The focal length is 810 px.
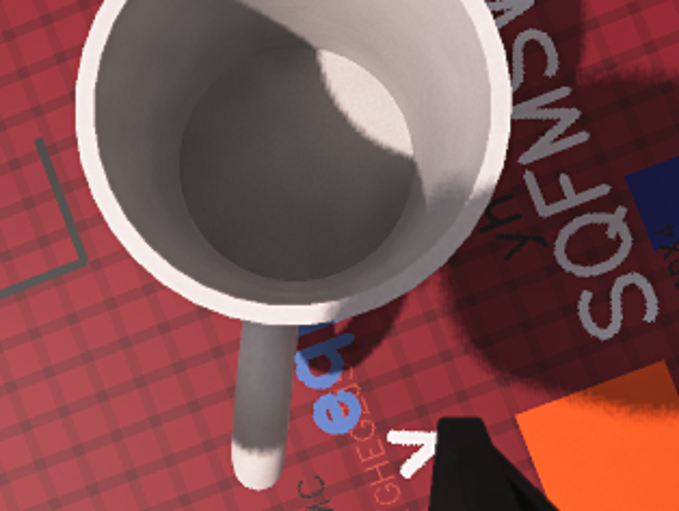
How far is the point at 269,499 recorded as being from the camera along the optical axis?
0.718 feet

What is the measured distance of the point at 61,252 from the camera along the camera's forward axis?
0.215m

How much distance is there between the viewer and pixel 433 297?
0.220 meters

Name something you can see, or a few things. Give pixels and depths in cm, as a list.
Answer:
- mug (290, 124): 21.4 cm

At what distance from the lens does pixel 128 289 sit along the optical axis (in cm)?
21.6

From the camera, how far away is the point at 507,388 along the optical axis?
0.727 ft
